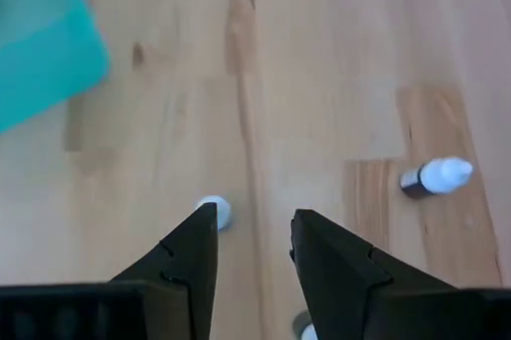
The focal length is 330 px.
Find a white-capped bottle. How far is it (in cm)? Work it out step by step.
Location: (441, 175)
Endpoints: (433, 159), (439, 193)
Size in pixels = sqrt((439 - 433)^2 + (193 - 159)^2) = 35 px
Real size: about 1.9 cm
Depth = focal length * real size / size in pixels = 330 * 1.9 / 35 = 17.9 cm
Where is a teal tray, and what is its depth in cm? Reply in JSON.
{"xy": [0, 59], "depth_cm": 16.0}
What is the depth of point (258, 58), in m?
0.225
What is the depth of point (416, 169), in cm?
19.9
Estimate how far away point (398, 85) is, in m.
0.217
